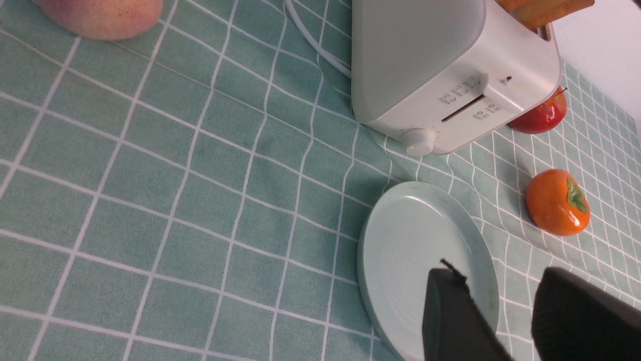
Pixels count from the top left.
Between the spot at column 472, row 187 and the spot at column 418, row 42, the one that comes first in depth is the spot at column 418, row 42.
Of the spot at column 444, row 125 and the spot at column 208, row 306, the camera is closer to the spot at column 208, row 306.
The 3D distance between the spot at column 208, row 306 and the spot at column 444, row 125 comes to 10.3 in.
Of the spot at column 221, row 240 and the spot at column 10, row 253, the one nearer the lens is the spot at column 10, row 253.
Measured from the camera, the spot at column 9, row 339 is 9.7 in away.
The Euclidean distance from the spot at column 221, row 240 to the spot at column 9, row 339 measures 5.6 in.
